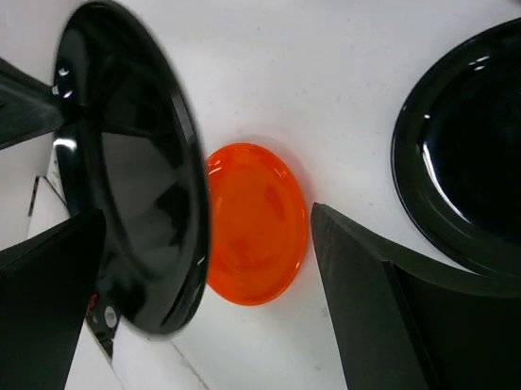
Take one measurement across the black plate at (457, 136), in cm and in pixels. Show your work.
Real size ≈ 13.0 cm
Edges: (456, 48), (456, 260)
Apparent size = 260 - 48 = 212 px
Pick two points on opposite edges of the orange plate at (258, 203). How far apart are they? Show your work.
Real size ≈ 14.0 cm
Edges: (257, 146), (259, 303)
Apparent size = √((259 - 257)² + (303 - 146)²) = 157 px
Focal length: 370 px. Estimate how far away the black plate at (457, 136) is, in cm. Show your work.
Depth = focal length · real size / apparent size = 370 · 13.0 / 212 = 22.7 cm
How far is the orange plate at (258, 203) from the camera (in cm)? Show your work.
Depth = focal length · real size / apparent size = 370 · 14.0 / 157 = 33.0 cm
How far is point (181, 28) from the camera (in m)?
0.45
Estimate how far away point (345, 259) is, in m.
0.11
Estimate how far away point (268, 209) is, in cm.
33.5
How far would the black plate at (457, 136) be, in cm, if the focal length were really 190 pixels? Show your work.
Depth = focal length · real size / apparent size = 190 · 13.0 / 212 = 11.7 cm
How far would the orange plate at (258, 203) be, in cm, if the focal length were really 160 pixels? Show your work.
Depth = focal length · real size / apparent size = 160 · 14.0 / 157 = 14.3 cm
